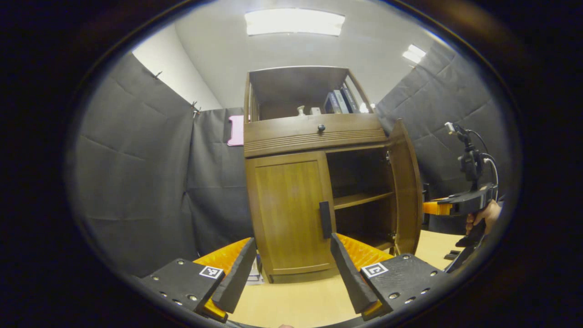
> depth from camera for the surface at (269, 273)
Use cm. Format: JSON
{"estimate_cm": 35}
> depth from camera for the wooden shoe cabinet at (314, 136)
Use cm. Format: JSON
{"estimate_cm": 45}
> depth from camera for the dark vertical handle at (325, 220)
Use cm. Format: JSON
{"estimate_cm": 38}
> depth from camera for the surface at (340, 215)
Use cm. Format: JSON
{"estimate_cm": 69}
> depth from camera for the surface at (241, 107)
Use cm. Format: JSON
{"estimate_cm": 115}
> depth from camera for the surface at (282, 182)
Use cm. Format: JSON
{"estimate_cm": 42}
